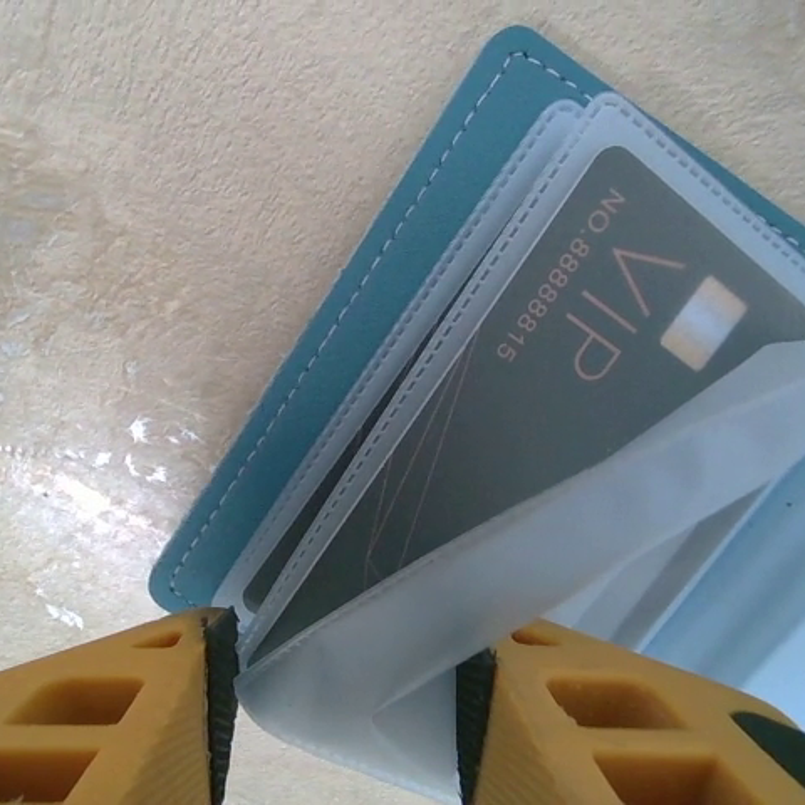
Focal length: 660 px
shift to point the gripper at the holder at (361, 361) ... right: 0 cm / up: 3 cm
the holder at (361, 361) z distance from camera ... 10 cm
